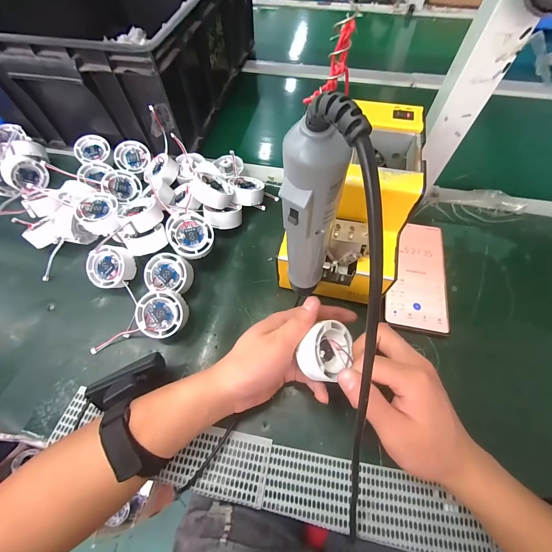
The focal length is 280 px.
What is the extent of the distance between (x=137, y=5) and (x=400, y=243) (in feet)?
2.85

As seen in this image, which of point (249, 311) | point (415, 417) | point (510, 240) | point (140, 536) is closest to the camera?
point (415, 417)

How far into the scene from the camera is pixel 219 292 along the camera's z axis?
0.36m

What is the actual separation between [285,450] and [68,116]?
0.59m

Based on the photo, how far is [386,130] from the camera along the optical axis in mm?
293

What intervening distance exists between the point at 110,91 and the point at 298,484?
0.55m

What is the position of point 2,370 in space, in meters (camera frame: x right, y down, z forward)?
(-0.322, 0.111, 0.325)

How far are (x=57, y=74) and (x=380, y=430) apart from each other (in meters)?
0.56

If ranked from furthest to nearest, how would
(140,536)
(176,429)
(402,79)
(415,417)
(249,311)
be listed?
(140,536) → (402,79) → (249,311) → (176,429) → (415,417)

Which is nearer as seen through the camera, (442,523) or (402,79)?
(442,523)

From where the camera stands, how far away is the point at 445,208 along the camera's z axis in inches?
16.06

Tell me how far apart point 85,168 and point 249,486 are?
1.589 feet

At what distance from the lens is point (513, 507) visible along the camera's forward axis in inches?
7.97

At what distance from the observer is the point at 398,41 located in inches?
32.62

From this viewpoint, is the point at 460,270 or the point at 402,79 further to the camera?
the point at 402,79

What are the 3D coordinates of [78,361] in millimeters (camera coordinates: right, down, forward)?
(-232, 100, 325)

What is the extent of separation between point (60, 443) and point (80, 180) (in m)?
0.36

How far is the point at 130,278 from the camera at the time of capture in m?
0.36

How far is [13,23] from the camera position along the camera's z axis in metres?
0.47

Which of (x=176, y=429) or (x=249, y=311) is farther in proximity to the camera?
(x=249, y=311)

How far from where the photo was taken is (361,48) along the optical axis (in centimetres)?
108.7

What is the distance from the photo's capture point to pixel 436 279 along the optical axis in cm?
35.4

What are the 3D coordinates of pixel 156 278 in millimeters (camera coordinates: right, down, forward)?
(-150, 3, 348)
